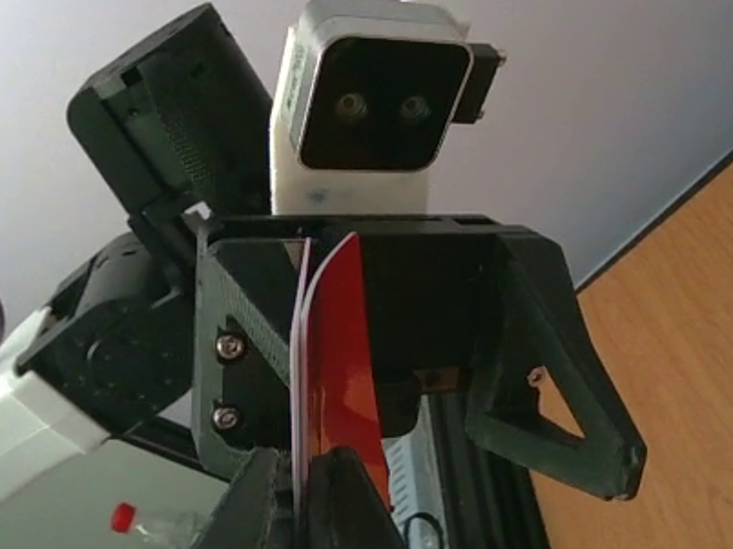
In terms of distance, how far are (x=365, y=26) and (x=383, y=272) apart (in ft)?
0.231

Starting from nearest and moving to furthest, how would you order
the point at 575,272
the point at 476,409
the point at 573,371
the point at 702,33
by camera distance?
1. the point at 573,371
2. the point at 476,409
3. the point at 702,33
4. the point at 575,272

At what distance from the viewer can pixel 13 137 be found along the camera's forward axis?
0.549 metres

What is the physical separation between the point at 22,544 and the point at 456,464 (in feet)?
1.888

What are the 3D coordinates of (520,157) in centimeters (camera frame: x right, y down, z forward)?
(12.2, -9.4, 57.9)

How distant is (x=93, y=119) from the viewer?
0.252 metres

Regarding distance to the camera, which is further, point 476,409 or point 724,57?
point 724,57

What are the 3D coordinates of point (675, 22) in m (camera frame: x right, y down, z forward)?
(0.218, -0.178, 0.514)

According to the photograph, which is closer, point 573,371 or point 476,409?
point 573,371

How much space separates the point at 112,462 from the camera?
0.782 meters

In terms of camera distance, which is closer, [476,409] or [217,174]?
[476,409]

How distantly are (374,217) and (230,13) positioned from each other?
337 mm

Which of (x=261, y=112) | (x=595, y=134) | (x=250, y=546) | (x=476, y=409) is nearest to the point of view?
(x=250, y=546)

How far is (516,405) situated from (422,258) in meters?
0.055

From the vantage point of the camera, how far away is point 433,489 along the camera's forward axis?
2.097 feet

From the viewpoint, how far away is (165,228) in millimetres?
275

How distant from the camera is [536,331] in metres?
0.196

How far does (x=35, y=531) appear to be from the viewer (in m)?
0.847

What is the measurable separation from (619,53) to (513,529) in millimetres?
354

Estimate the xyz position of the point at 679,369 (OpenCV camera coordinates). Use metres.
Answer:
(0.199, 0.060, 0.480)

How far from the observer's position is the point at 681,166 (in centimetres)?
58.8

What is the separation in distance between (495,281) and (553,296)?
0.023m

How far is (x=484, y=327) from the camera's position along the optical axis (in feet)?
0.744
